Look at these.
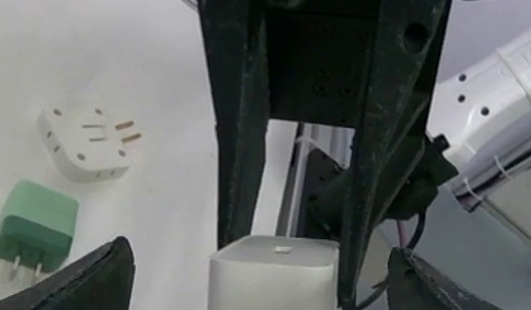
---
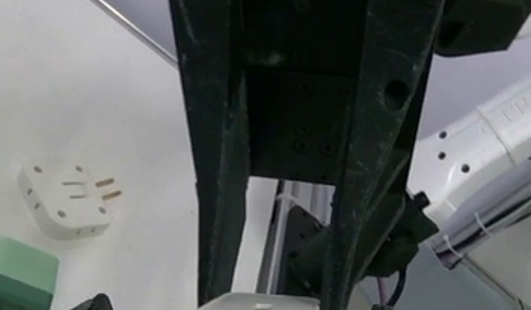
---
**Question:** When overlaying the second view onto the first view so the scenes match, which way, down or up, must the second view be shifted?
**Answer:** Up

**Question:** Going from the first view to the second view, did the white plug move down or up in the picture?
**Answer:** Down

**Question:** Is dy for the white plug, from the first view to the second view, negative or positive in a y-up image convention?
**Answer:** Negative

